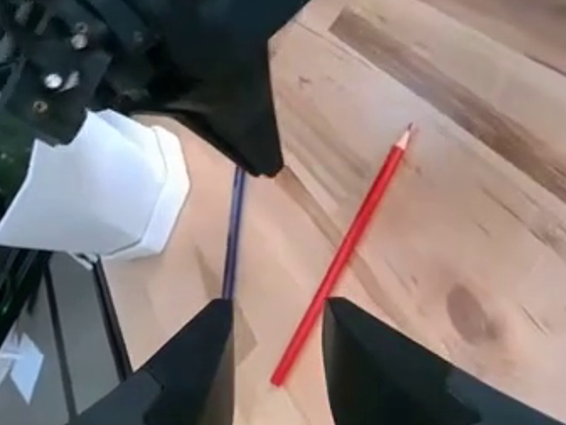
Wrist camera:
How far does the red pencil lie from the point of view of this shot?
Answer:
12.4 inches
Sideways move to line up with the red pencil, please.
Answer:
right: 3.3 inches
